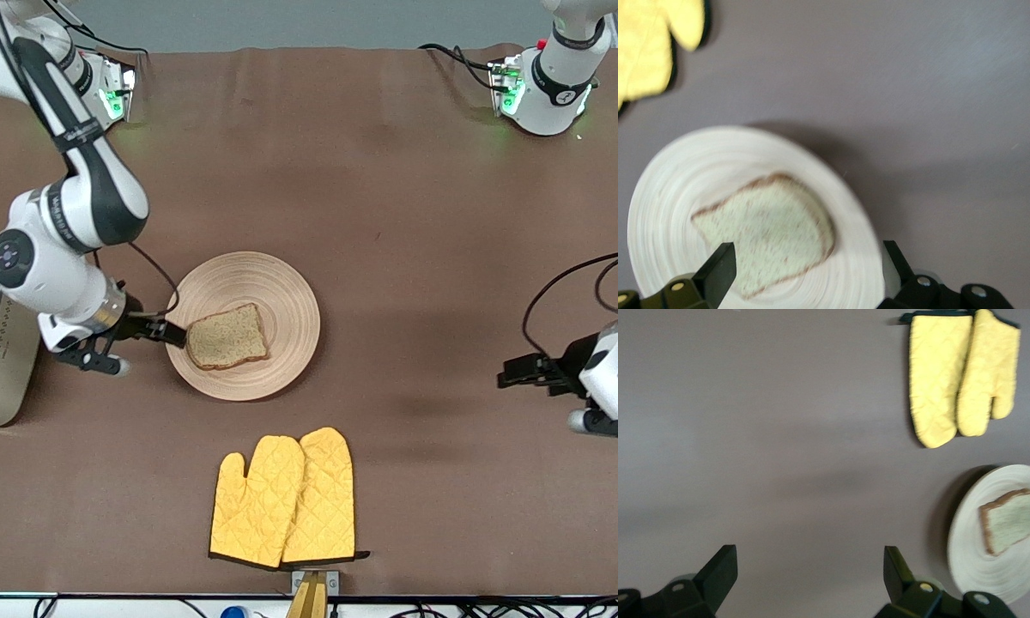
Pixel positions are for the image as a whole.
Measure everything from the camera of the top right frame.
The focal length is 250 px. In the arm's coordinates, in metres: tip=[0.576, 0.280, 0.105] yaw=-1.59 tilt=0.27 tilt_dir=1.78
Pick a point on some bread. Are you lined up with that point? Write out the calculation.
Bread: pixel (769, 226)
Spot straight below the gripper: (832, 207)
Error right in the picture ≈ -0.064 m
Error up in the picture ≈ -0.025 m
Picture right, in the arm's axes = (cos(yaw), sin(yaw)) = (cos(-1.59), sin(-1.59)) = (-0.019, -1.000)
Picture up, in the arm's axes = (-sin(yaw), cos(yaw)) = (1.000, -0.019)
Move = error right × picture right + error up × picture up = -0.064 × (-0.019, -1.000) + (-0.025) × (1.000, -0.019) = (-0.024, 0.064) m
Target = tip + move = (0.576, 0.280) + (-0.024, 0.064) = (0.552, 0.344) m
Length of the move = √((-0.024)² + 0.064²) = 0.068 m
Lined up (within 0.02 m)? 0.068 ≥ 0.02, so no
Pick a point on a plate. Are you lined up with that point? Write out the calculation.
Plate: pixel (681, 192)
Spot straight below the gripper: (832, 207)
Error right in the picture ≈ -0.178 m
Error up in the picture ≈ -0.002 m
Picture right, in the arm's axes = (cos(yaw), sin(yaw)) = (cos(-1.59), sin(-1.59)) = (-0.019, -1.000)
Picture up, in the arm's axes = (-sin(yaw), cos(yaw)) = (1.000, -0.019)
Move = error right × picture right + error up × picture up = -0.178 × (-0.019, -1.000) + (-0.002) × (1.000, -0.019) = (0.001, 0.178) m
Target = tip + move = (0.576, 0.280) + (0.001, 0.178) = (0.577, 0.458) m
Length of the move = √(0.001² + 0.178²) = 0.178 m
Lined up (within 0.02 m)? 0.178 ≥ 0.02, so no
